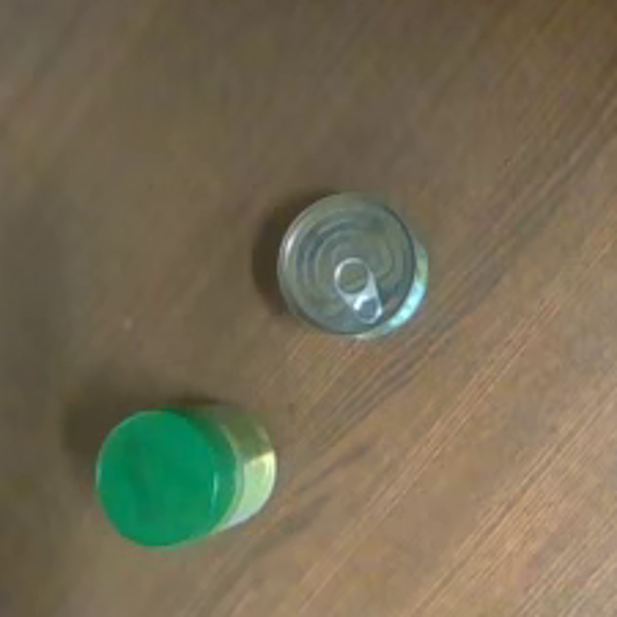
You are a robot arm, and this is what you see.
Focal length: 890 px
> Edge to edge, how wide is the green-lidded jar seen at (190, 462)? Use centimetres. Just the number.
6.0
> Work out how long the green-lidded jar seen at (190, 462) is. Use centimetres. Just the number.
9.6
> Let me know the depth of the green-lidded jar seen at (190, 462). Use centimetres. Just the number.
42.2
